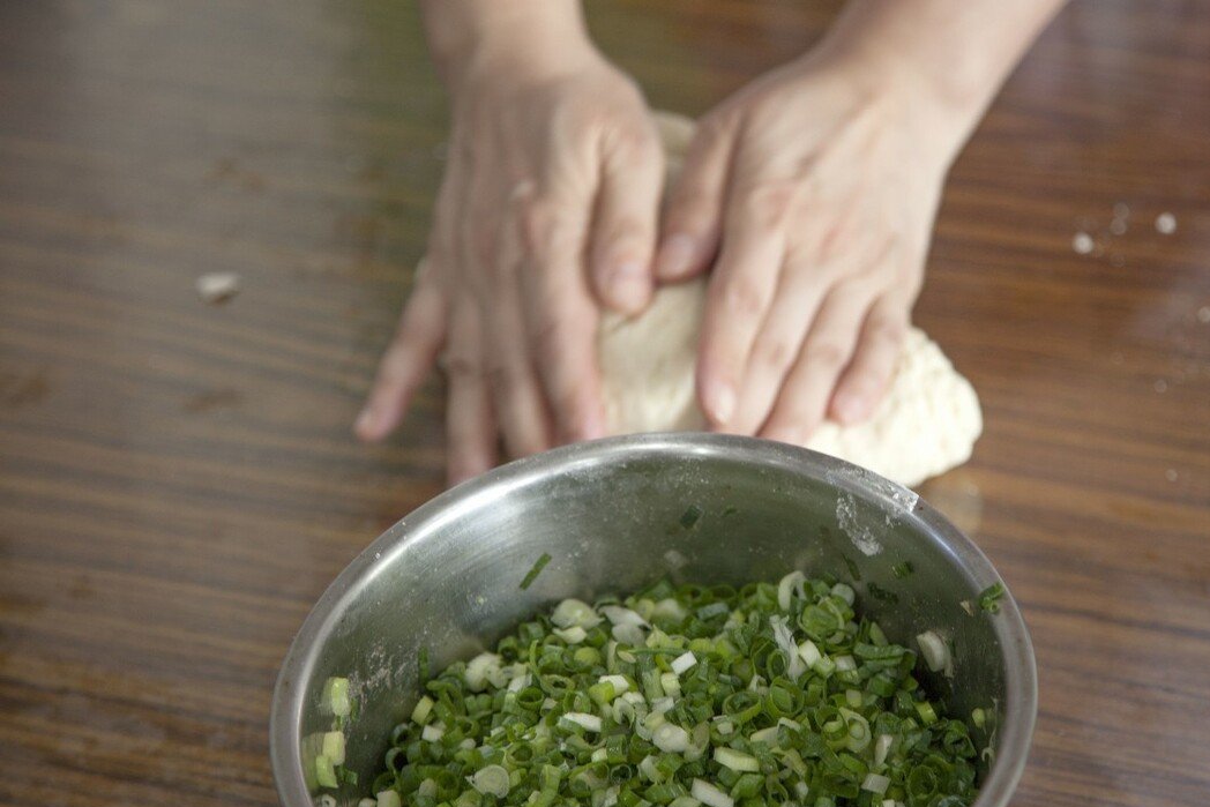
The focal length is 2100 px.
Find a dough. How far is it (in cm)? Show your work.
Pixel: (670, 390)
Edge pixels: (600, 324), (975, 441)
Size in the image = sqrt((975 - 600)**2 + (441 - 324)**2) = 393 px
Actual size ~ 15.5 cm
Depth = focal length * actual size / size in the image = 2100 * 15.5 / 393 = 82.8 cm
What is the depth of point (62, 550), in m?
0.839
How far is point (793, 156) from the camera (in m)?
0.865
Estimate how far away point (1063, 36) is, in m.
1.079
